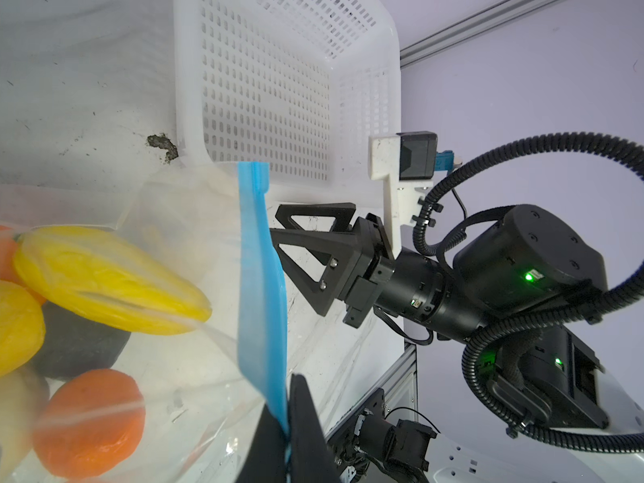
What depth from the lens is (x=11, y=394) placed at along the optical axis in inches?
6.15

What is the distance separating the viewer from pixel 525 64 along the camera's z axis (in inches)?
23.77

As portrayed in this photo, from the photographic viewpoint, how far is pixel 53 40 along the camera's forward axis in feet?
0.609

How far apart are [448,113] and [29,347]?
2.628 ft

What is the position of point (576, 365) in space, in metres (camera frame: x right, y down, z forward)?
(0.202, 0.093, 0.247)

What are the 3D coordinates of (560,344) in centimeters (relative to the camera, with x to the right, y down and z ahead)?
(19.0, 7.8, 24.6)

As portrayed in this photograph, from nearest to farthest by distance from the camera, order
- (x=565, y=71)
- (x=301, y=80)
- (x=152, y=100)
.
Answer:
(x=152, y=100), (x=301, y=80), (x=565, y=71)

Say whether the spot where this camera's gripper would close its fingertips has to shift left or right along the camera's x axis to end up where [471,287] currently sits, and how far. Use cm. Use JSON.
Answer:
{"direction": "right", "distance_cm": 12.5}

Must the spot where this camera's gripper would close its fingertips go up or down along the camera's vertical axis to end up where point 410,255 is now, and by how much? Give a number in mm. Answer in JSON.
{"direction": "up", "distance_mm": 38}

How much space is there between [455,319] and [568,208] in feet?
1.731

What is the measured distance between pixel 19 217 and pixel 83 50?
0.452ft

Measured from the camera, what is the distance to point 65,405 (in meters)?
0.163

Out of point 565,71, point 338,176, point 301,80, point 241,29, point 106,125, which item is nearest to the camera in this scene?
point 106,125

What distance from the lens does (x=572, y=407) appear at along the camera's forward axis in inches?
8.63

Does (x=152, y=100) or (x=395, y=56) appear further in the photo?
(x=395, y=56)

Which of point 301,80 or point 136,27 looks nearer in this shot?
point 136,27

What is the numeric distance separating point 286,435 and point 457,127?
2.478ft

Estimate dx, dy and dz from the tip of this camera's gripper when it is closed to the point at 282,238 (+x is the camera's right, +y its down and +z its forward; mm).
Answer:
(-21, -52, 125)

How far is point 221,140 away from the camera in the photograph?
0.983 feet

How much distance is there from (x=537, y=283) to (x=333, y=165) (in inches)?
13.44

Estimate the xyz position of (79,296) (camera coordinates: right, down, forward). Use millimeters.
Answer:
(-151, 32, 152)

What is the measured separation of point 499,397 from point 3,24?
44.7 centimetres

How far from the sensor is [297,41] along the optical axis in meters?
0.402

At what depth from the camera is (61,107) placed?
190mm

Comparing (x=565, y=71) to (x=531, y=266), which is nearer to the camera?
(x=531, y=266)

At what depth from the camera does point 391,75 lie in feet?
1.434

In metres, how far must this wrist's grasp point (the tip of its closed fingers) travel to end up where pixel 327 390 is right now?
0.435
